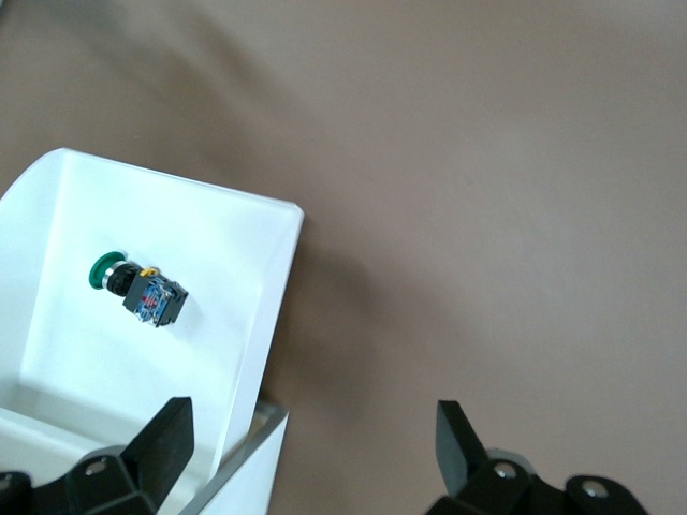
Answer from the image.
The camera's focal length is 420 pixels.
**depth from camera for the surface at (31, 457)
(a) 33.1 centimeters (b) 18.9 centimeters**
(a) 33.1 centimeters

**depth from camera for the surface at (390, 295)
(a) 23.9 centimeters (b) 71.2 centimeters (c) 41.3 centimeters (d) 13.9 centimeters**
(c) 41.3 centimeters

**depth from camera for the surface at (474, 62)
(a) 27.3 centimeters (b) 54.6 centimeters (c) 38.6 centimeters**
(c) 38.6 centimeters

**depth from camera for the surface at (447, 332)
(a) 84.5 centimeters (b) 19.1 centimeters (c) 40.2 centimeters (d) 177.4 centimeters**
(c) 40.2 centimeters

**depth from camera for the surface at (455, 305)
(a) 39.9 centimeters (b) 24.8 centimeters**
(a) 39.9 centimeters

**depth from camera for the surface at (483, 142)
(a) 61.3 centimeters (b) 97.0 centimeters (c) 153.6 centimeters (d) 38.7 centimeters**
(d) 38.7 centimeters

